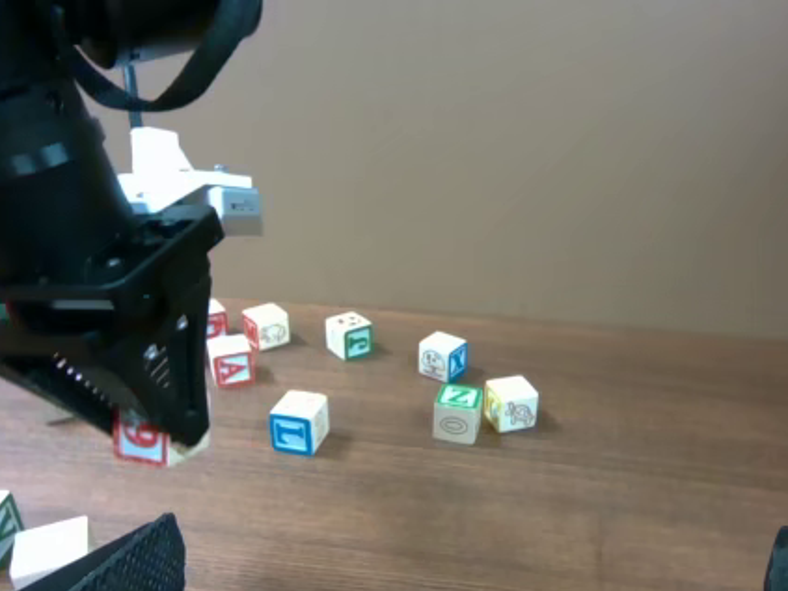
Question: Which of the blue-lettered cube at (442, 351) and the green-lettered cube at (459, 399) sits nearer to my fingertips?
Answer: Go with the green-lettered cube.

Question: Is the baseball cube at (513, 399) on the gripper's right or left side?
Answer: Right, as far as I can tell.

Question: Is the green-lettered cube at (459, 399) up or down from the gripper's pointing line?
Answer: The gripper should go down.

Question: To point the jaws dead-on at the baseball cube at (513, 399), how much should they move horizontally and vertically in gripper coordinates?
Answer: Aligning the claw with the baseball cube at (513, 399) in the gripper's frame takes 24 mm right and 156 mm down.

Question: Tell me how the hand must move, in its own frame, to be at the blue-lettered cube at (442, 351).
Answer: Move the gripper 31 mm left, 152 mm down and 382 mm forward.

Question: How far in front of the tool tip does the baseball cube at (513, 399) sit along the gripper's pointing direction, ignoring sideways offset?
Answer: Something like 311 mm.

